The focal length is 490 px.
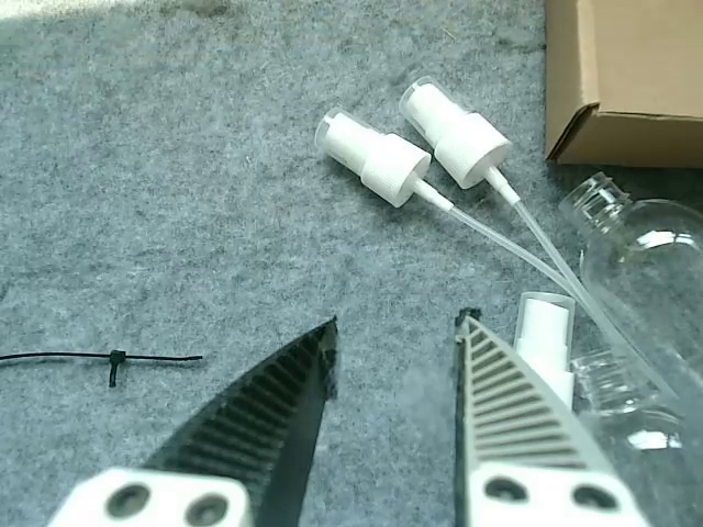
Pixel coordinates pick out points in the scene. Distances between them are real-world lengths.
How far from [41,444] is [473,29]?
242mm

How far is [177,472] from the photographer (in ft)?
0.266

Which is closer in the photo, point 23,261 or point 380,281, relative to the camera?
point 380,281

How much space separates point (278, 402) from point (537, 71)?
16.7 cm

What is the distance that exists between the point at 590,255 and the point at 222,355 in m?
0.144

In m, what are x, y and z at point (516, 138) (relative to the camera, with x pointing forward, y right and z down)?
(0.194, 0.065, -0.048)

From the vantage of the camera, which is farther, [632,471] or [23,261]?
[23,261]

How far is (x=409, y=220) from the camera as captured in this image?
0.636 ft

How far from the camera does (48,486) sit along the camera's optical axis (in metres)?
0.193

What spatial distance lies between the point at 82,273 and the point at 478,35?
0.191 metres

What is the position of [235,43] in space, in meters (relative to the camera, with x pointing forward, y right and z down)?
(0.219, -0.051, -0.096)

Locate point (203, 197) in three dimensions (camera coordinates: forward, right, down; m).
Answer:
(0.207, -0.061, -0.027)

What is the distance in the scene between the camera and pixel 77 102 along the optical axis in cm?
22.4

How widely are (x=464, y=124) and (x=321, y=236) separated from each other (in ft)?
0.223

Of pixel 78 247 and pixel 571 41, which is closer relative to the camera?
pixel 571 41

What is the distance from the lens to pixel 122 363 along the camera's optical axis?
0.651ft

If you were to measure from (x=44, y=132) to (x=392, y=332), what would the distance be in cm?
17.9

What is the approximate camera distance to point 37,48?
23.3cm

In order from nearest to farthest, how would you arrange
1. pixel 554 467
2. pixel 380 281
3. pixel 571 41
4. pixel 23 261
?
pixel 554 467 < pixel 571 41 < pixel 380 281 < pixel 23 261

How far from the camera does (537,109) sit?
0.195 meters

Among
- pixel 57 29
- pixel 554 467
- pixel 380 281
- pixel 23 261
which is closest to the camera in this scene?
pixel 554 467

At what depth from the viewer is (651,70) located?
0.150 meters

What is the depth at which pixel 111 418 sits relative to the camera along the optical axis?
195 millimetres
